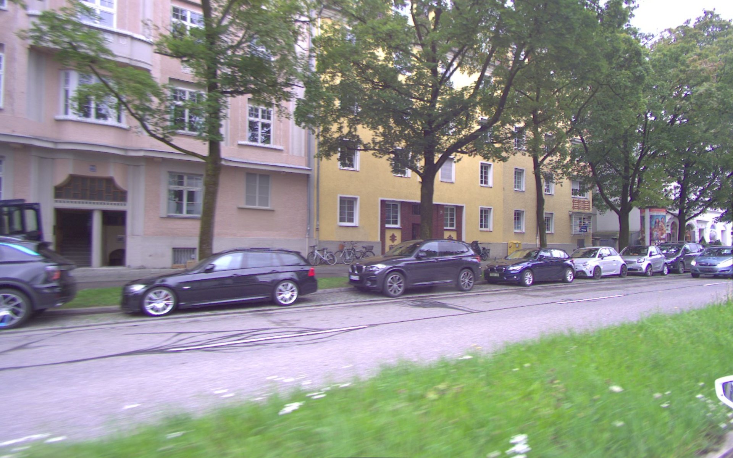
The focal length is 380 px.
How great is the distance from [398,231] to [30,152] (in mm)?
17513

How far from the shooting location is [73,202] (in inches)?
602

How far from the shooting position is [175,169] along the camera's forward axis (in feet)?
55.5

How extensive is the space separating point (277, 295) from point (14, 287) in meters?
4.90

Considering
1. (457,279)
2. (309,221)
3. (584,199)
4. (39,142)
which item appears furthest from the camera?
(584,199)

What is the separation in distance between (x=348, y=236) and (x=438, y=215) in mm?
6909

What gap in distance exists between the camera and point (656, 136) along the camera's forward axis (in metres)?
18.6

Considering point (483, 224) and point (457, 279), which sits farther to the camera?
point (483, 224)

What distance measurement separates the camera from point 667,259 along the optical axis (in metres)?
20.7

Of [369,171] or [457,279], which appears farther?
[369,171]

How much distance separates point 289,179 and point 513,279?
39.0 feet

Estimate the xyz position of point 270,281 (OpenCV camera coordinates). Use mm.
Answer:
(-2439, 1165, 9255)

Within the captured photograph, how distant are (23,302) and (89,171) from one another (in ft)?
34.5

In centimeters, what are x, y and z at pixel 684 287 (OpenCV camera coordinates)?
(1038, 177, 1238)

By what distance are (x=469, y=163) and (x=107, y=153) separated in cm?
2090

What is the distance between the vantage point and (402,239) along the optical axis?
76.9ft

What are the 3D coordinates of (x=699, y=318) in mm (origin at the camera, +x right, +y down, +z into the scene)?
(4708, 1189, 5362)

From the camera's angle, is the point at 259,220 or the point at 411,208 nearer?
the point at 259,220

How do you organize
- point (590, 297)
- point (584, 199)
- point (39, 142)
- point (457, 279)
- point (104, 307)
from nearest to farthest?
1. point (104, 307)
2. point (590, 297)
3. point (457, 279)
4. point (39, 142)
5. point (584, 199)

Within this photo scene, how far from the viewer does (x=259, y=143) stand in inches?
735

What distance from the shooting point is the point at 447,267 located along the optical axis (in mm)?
11945

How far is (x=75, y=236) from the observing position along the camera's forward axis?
60.5 ft

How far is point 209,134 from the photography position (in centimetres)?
1026
